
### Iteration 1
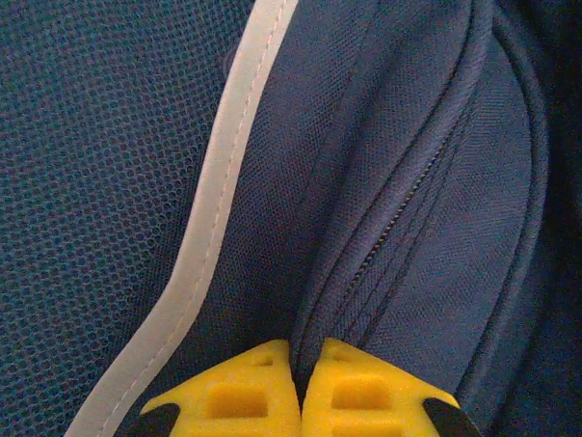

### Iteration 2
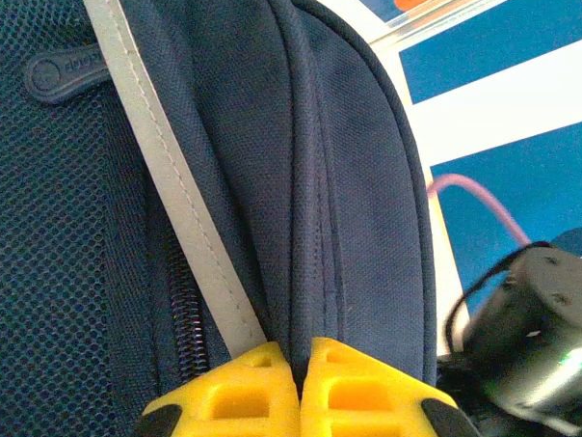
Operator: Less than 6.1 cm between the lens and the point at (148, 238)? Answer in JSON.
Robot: {"answer": false}
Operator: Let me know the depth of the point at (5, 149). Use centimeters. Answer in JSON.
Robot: {"answer_cm": 12.3}
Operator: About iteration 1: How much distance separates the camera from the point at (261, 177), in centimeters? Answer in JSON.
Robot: {"answer_cm": 10.1}
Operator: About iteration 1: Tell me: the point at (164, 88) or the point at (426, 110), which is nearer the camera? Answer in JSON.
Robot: {"answer": "point at (426, 110)"}
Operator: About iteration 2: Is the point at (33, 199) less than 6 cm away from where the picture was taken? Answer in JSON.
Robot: {"answer": false}
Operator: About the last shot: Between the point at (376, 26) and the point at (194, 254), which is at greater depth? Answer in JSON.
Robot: {"answer": "point at (376, 26)"}
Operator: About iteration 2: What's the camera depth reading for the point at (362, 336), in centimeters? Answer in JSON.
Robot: {"answer_cm": 10.3}
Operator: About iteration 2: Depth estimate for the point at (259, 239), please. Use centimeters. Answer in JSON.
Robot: {"answer_cm": 8.9}
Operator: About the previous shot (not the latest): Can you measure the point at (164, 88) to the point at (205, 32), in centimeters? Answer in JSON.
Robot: {"answer_cm": 2.1}
